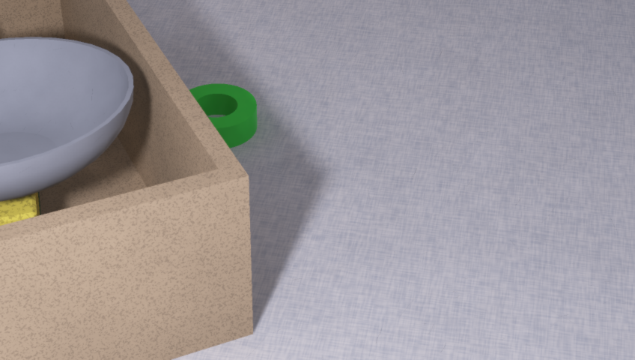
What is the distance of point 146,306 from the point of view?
0.701 meters

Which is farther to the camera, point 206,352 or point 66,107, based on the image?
point 66,107

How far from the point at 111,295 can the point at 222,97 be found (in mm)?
280

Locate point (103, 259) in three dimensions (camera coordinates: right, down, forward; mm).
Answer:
(-116, 43, 668)

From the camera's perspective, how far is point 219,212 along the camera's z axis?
0.685m

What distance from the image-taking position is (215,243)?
0.697 metres

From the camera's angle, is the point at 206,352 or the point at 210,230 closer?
the point at 210,230

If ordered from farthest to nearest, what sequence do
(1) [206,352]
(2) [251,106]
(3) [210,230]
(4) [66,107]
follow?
(2) [251,106], (4) [66,107], (1) [206,352], (3) [210,230]

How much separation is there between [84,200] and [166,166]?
0.286 ft

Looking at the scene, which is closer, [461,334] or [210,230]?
[210,230]

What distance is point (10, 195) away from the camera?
0.690 m

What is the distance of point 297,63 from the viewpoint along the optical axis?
1.002m

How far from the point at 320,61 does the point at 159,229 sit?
364mm

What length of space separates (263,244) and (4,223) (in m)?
0.176

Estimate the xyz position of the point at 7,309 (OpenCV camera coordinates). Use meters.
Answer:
(-0.165, 0.069, 0.659)

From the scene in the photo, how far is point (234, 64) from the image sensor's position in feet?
3.281

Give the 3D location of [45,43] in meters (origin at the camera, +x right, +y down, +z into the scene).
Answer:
(-0.178, -0.089, 0.807)

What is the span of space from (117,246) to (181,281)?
5.1cm

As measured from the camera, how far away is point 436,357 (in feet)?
2.419

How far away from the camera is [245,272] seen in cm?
72.0

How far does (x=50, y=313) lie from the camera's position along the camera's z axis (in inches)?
26.51

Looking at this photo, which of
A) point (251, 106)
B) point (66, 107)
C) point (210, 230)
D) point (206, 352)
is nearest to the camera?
point (210, 230)

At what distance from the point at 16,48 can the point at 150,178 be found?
125 millimetres
